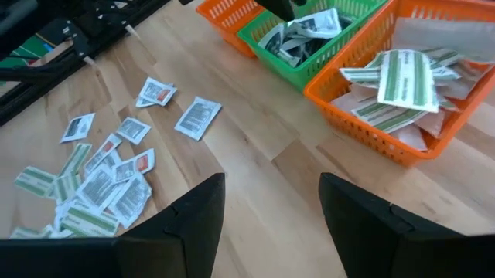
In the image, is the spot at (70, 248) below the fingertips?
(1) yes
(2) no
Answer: (1)
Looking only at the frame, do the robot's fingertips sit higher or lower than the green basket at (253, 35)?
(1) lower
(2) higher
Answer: (1)
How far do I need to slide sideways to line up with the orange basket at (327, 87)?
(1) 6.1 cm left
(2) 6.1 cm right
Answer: (2)
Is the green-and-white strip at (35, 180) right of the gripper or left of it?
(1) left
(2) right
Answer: (1)
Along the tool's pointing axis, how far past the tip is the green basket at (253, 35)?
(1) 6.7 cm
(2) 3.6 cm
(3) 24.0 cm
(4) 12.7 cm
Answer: (3)
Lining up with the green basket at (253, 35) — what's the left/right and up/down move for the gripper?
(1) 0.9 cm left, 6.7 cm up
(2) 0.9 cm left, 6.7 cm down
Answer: (1)
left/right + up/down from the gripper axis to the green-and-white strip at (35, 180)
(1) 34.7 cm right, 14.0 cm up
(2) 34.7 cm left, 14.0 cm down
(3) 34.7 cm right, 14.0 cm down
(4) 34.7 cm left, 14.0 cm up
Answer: (2)
